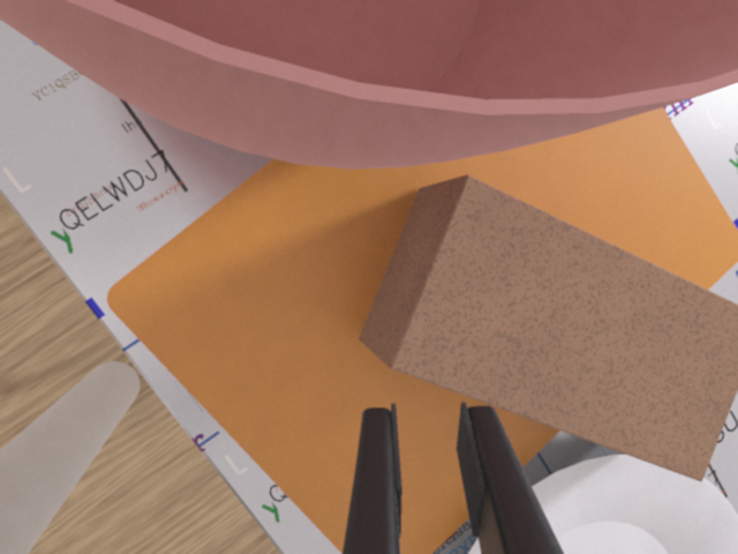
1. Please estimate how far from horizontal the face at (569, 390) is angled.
around 0°
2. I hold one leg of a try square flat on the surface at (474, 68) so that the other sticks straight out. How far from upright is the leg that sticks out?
around 69°
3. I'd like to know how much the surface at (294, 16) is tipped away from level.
around 0°
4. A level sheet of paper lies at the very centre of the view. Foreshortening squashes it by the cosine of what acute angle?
around 14°
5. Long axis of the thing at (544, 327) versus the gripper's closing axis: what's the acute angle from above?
around 23°
